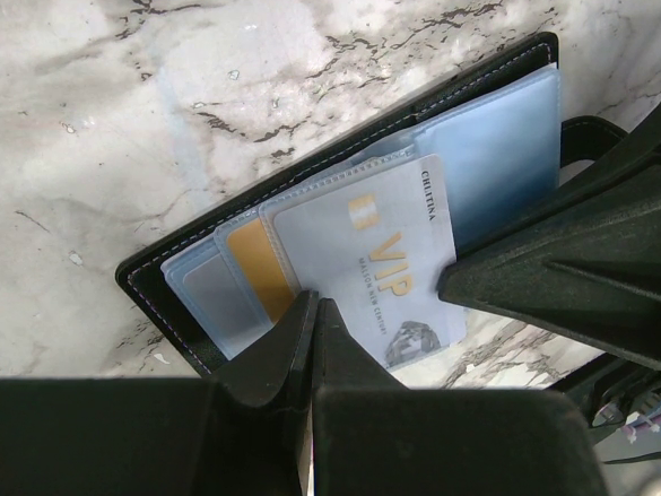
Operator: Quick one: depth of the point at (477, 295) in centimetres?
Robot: Around 15.6 centimetres
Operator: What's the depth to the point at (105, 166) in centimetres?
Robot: Around 11.1 centimetres
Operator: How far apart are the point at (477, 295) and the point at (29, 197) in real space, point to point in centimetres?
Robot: Around 13.7 centimetres
